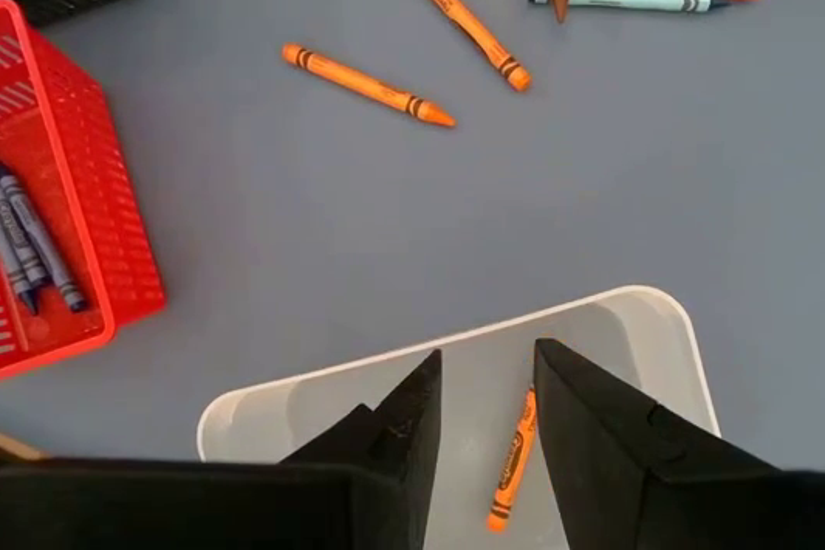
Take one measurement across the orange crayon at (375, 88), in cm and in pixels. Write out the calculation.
Actual size ≈ 9.3 cm
Edges: (284, 49), (454, 123)
Size in pixels = √((454 - 284)² + (123 - 49)²) = 185 px
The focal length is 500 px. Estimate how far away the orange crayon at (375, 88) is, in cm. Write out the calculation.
Depth = focal length × actual size / size in pixels = 500 × 9.3 / 185 = 25.1 cm
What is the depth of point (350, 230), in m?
0.252
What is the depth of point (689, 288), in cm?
23.3
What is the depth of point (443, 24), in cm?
24.4
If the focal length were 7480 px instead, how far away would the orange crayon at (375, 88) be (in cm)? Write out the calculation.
Depth = focal length × actual size / size in pixels = 7480 × 9.3 / 185 = 376.0 cm
